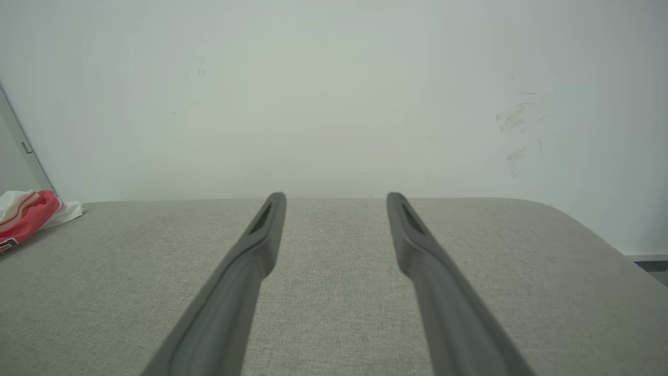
Which one is closer to the lens, the surface at (512, 217) or the surface at (316, 56), in this image?
Options: the surface at (512, 217) | the surface at (316, 56)
the surface at (512, 217)
Quick one: the surface at (68, 287) or the surface at (377, 143), which is farther out from the camera?
Options: the surface at (377, 143) | the surface at (68, 287)
the surface at (377, 143)
What's the length of the vector from the surface at (512, 217) to the surface at (377, 143)?
Options: 0.199 m | 0.334 m
0.334 m
Could you check if the surface at (211, 207) is closer to the camera than 1 m?
Options: Yes | No
Yes
What's the camera's distance to the surface at (242, 112)?
Options: 0.090 m | 0.642 m | 0.173 m | 0.334 m
0.642 m
the camera and the surface at (460, 155) less than 0.4 m apart?
Options: No | Yes
No
Next, the distance between the surface at (242, 112) and the surface at (316, 56).
Options: 2.417 m | 1.103 m | 0.230 m | 0.504 m
0.230 m
